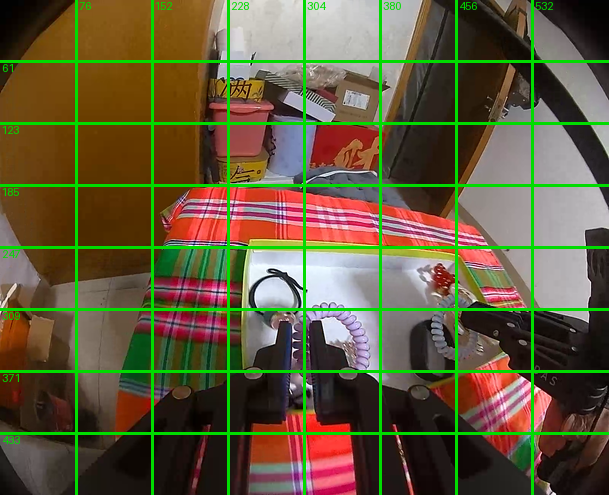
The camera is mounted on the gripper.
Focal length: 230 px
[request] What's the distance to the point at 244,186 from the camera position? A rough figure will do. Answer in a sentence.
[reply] The depth is 828mm.
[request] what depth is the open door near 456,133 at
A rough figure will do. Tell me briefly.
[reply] 1351mm.
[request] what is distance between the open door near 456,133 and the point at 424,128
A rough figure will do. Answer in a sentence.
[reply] They're about 290mm apart.
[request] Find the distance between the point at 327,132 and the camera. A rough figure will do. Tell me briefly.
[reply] Roughly 909mm.
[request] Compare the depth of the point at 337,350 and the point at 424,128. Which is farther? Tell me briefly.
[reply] Farther: the point at 424,128
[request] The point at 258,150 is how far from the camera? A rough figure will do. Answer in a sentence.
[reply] I'd estimate 797mm.
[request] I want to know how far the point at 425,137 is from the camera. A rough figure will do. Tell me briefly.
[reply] Roughly 1503mm from the viewpoint.
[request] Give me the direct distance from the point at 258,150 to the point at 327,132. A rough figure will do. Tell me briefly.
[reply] 335mm or so.
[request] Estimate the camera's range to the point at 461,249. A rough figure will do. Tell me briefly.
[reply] 351mm from the camera.
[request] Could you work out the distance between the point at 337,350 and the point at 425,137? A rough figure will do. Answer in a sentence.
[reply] It comes to 2028mm.
